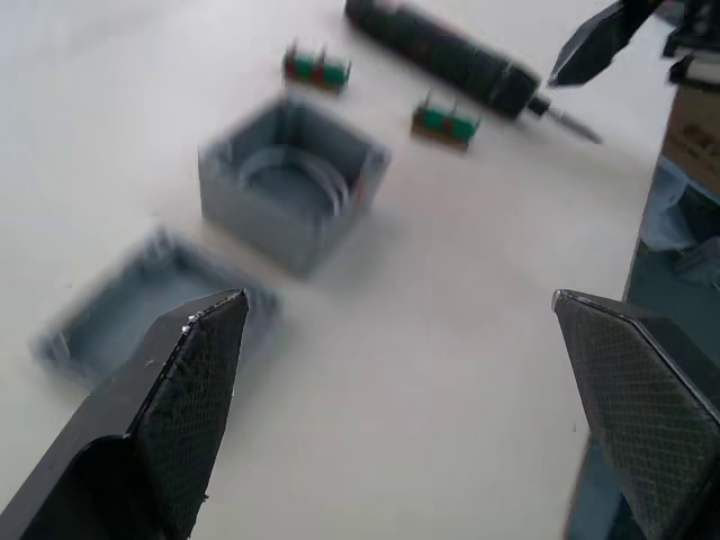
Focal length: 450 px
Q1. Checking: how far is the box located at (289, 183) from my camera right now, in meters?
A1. 0.263 m.

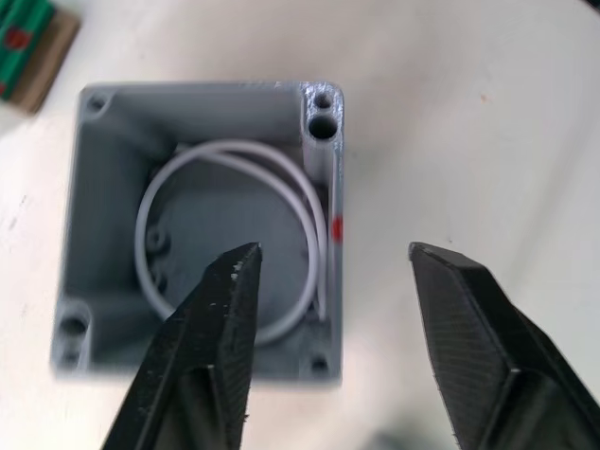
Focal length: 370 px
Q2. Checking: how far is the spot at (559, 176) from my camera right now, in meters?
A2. 0.137 m.

